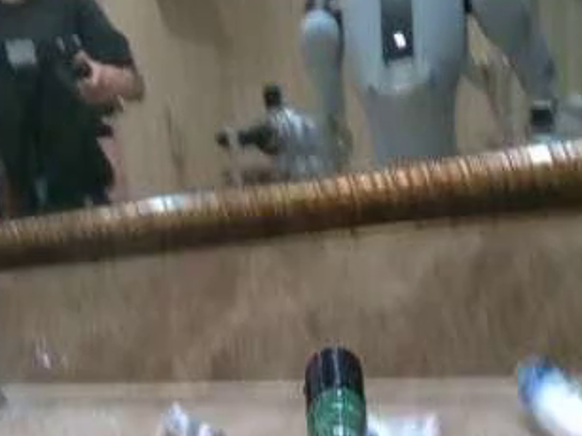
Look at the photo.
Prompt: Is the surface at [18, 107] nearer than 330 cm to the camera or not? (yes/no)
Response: Yes.

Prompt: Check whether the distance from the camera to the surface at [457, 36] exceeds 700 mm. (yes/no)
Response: Yes.

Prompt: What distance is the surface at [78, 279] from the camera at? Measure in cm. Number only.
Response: 82.6

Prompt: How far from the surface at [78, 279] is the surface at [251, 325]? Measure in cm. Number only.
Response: 25.6

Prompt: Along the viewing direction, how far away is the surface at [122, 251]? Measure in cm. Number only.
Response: 79.7

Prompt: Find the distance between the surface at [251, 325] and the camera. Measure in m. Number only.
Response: 0.728

